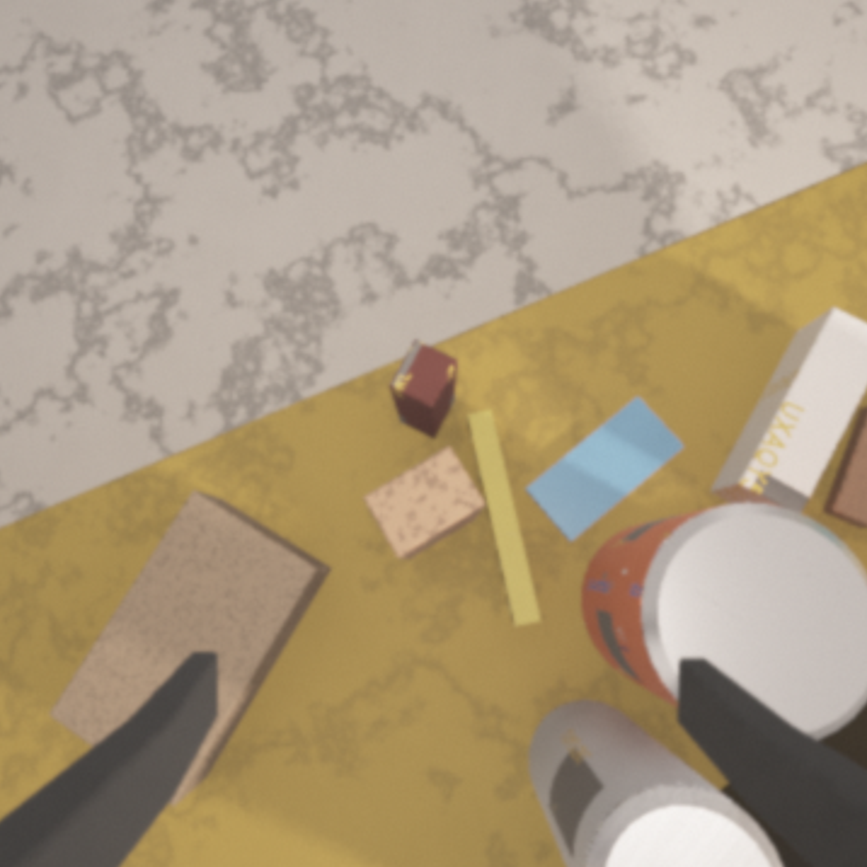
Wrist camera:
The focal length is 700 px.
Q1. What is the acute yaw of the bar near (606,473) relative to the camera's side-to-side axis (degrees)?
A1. 39°

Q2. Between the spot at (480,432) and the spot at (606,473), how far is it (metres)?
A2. 0.064 m

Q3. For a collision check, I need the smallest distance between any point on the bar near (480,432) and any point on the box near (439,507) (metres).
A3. 0.007 m

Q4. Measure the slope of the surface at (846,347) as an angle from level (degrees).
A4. 0°

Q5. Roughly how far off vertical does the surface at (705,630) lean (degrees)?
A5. 90°

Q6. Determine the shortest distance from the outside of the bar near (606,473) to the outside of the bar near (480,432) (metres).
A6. 0.009 m

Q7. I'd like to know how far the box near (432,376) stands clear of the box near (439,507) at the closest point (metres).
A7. 0.019 m

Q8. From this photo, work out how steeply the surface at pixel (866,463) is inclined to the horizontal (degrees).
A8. 1°

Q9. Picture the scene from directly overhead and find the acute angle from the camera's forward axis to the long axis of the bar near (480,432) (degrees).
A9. 8°

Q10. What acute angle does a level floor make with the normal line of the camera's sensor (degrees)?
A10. 79°

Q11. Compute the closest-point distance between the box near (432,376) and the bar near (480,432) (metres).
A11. 0.010 m

